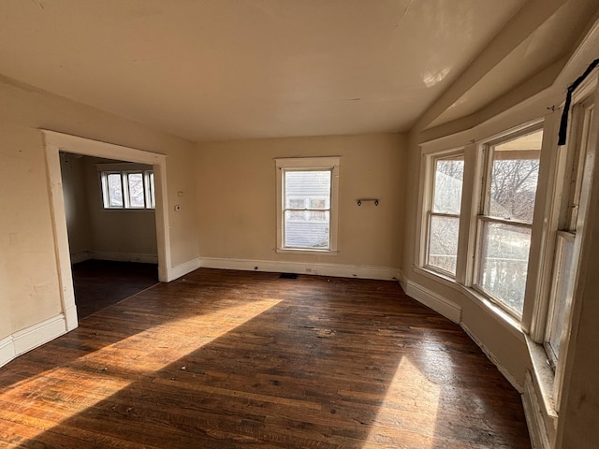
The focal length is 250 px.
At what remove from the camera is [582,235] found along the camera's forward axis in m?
0.98

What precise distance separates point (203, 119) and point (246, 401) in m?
3.19

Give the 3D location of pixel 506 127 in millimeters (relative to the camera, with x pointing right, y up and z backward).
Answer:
(1743, 815, -2127)

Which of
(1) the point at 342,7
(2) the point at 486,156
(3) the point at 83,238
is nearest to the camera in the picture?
(1) the point at 342,7

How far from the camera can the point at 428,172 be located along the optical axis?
3348 mm

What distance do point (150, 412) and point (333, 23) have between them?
2708mm

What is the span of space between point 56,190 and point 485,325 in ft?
14.3

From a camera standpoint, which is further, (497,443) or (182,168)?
(182,168)

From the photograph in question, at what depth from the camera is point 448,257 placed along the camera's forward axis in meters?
3.10

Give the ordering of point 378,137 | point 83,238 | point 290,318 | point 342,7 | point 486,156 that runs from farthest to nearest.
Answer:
point 83,238
point 378,137
point 290,318
point 486,156
point 342,7

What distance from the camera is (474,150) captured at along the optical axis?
8.47 ft

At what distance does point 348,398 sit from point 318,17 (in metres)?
2.45

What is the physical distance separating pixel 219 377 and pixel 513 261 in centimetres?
262

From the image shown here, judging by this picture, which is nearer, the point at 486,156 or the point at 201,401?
the point at 201,401

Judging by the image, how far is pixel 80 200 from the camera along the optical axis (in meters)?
5.46

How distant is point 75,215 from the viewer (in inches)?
212

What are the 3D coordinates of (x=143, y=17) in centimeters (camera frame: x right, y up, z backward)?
(-87, 115, -141)

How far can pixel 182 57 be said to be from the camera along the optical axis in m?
1.82

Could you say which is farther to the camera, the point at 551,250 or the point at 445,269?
the point at 445,269

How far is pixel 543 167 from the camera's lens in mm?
1784

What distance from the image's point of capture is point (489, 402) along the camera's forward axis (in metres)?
1.76

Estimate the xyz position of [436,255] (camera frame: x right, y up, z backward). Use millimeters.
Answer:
(1791, -409, -3303)

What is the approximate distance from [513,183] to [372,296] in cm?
219
